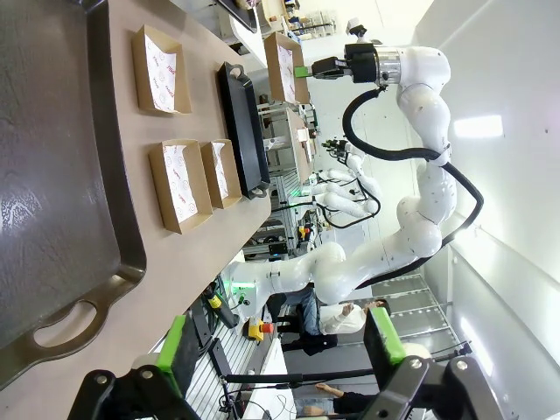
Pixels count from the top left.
What distance is the spot at pixel (462, 166) from the camera at? Measure in m. Answer in a sentence.

Its depth is about 3.30 m.

Work out how far the spot at pixel (296, 125) is from the camera's viewpoint. Measure in m. Tell me briefly.

Maybe 2.62 m.

Measure how much further back the spot at pixel (507, 31) is relative to the spot at pixel (105, 14). Measure in m. Tell me briefly.

About 1.49 m.

For this photo, is the spot at pixel (159, 322) or the spot at pixel (466, 77) closer to the camera? Tell me briefly.

the spot at pixel (159, 322)

What's the distance from my viewpoint to the spot at pixel (262, 248)? Measure in m. Tell me briefly.

Somewhere near 2.69 m.

